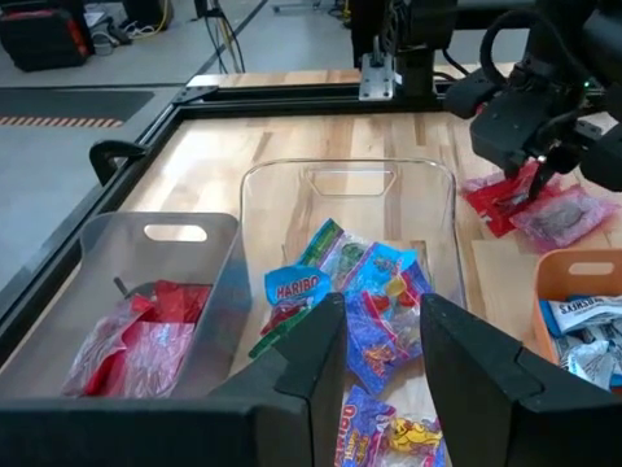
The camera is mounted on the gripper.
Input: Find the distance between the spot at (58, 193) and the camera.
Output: 2.21 m
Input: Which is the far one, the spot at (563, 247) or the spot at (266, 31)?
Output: The spot at (266, 31)
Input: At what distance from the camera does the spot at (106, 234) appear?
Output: 0.37 m
